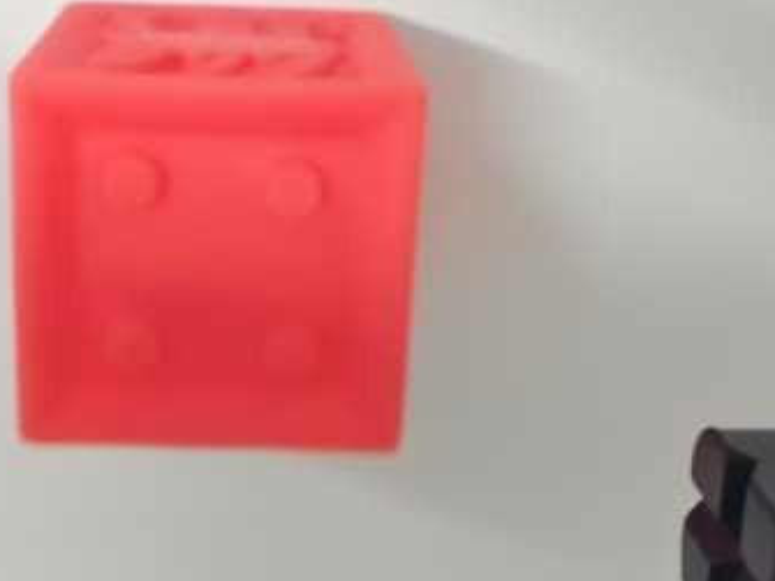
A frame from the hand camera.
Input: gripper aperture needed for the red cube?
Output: Just about 0.053m.
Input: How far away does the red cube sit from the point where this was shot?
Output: Maybe 0.154m.
